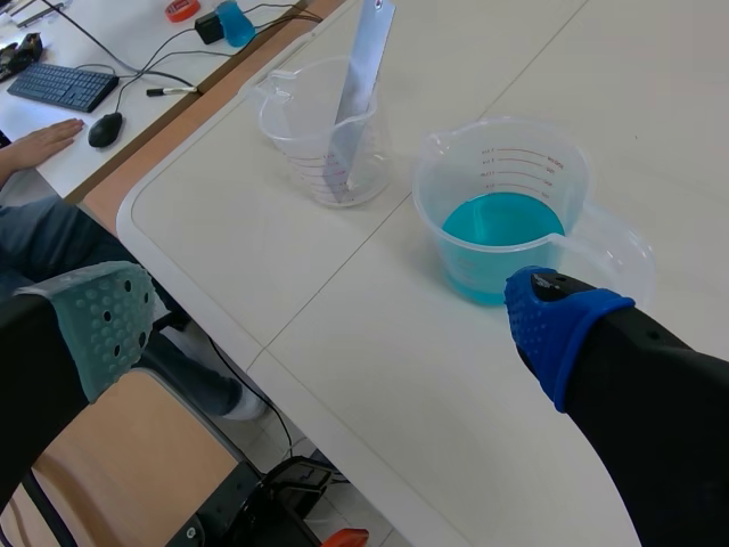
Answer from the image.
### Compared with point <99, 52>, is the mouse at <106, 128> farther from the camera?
No

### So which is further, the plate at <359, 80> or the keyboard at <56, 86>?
keyboard

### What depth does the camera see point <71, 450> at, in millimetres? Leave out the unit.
578

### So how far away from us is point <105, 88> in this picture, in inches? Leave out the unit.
41.3

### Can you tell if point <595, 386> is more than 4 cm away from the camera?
Yes

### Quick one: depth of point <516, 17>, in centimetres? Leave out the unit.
45.7

